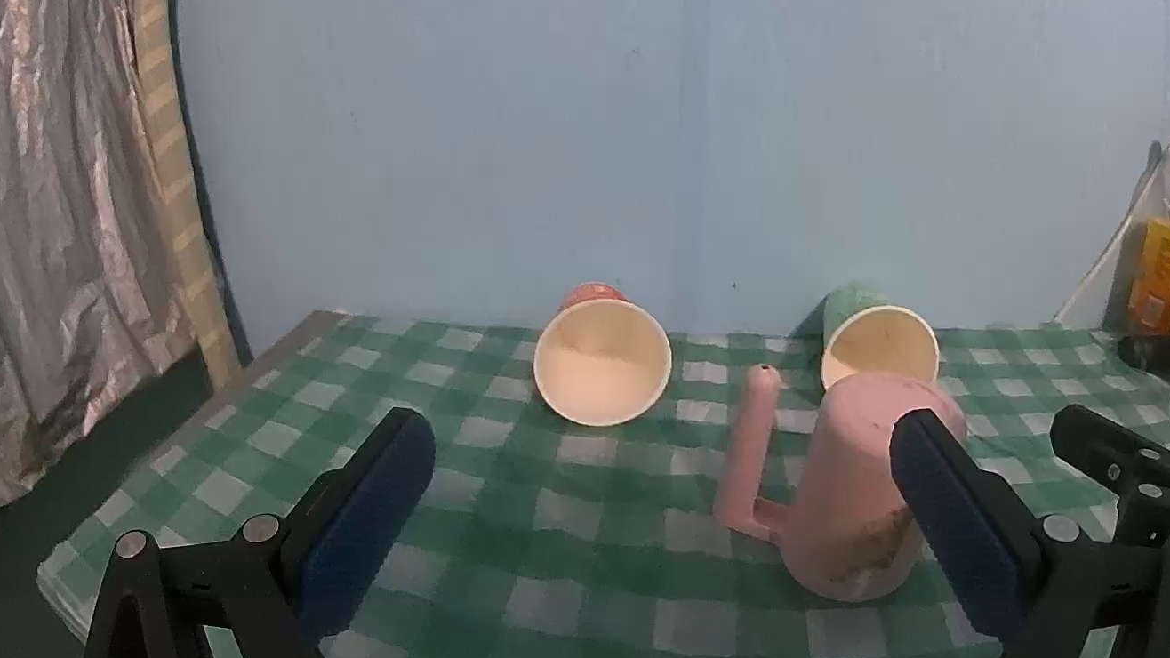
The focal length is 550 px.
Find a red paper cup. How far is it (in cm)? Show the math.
Pixel: (602, 373)
Edge pixels: (562, 417), (641, 308)
Size in pixels = √((641 − 562)² + (417 − 308)²) = 135 px
Actual size ≈ 9.0 cm
Distance from the camera = focal length × actual size ÷ size in pixels = 550 × 9.0 ÷ 135 = 36.7 cm
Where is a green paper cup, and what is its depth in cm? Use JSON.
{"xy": [877, 341], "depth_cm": 39.3}
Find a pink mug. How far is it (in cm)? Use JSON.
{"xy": [860, 488], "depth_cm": 19.1}
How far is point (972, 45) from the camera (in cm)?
40.7
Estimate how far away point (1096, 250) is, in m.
0.467
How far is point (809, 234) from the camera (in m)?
0.460
